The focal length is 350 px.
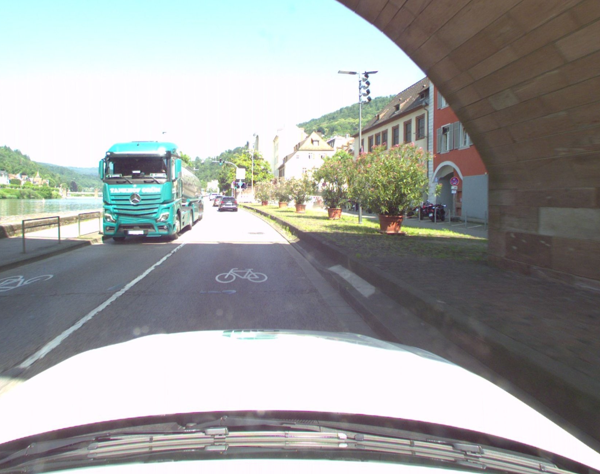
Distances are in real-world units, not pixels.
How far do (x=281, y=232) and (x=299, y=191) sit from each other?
10.6 m

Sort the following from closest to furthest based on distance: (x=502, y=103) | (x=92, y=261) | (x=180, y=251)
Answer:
(x=502, y=103) → (x=92, y=261) → (x=180, y=251)

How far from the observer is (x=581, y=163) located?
4.60 metres

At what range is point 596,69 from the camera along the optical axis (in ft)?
12.4

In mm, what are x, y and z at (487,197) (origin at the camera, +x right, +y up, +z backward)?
(2954, 679, -6229)

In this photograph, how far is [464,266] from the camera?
622 centimetres

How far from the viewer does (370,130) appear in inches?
1778

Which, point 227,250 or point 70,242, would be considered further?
point 70,242

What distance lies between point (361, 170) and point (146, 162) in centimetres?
740

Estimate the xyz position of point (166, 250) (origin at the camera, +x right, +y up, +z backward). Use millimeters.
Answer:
(-4044, -415, -10155)

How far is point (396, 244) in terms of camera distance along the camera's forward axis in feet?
30.0

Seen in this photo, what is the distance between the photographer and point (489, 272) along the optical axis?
5.75 meters

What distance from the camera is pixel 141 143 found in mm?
11872

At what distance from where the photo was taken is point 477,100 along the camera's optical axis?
211 inches

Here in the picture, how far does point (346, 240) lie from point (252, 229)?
26.9ft

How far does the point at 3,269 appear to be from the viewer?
23.2ft

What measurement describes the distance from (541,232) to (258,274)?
4567 mm

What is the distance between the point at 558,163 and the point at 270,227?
539 inches

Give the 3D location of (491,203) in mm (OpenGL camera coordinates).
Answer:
(2994, 578, -6200)

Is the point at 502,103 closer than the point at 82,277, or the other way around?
the point at 502,103

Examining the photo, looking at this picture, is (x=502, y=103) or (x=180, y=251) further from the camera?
(x=180, y=251)

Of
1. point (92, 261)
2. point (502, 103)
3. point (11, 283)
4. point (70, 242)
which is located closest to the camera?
point (502, 103)

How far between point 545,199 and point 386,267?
87.8 inches
